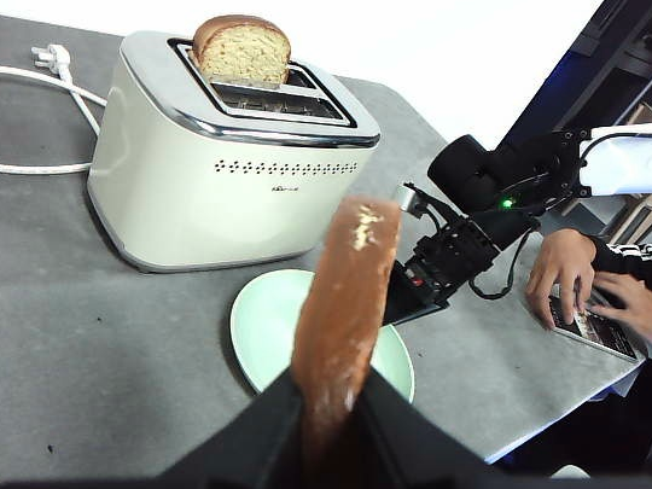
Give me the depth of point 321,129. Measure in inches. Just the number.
19.7

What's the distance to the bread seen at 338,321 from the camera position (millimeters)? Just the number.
107

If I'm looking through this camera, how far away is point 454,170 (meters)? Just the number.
0.501

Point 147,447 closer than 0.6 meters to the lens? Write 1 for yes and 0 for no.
1

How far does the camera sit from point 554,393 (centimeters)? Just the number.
69.3

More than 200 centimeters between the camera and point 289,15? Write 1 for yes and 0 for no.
0

